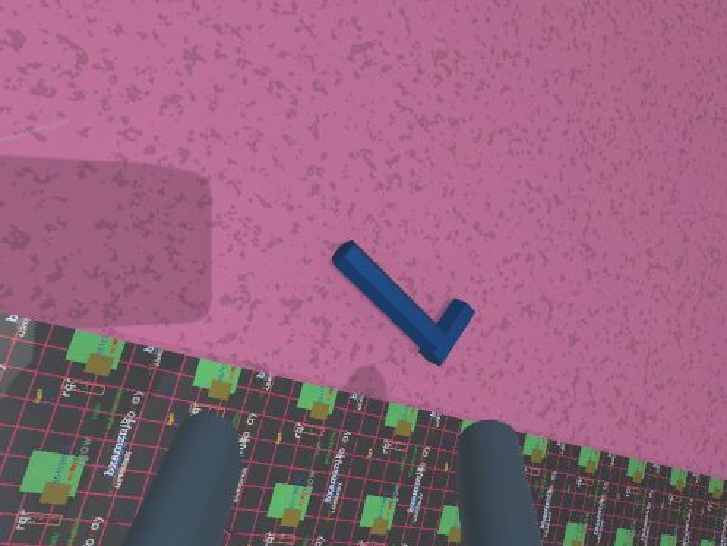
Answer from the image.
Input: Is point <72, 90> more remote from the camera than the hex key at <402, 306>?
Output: no
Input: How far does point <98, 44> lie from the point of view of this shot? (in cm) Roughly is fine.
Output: approx. 16 cm
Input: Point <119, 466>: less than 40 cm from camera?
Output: no
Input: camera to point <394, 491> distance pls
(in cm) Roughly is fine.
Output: approx. 105 cm
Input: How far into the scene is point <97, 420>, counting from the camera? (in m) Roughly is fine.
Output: approx. 0.83 m
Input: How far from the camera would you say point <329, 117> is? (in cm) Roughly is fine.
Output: approx. 19 cm
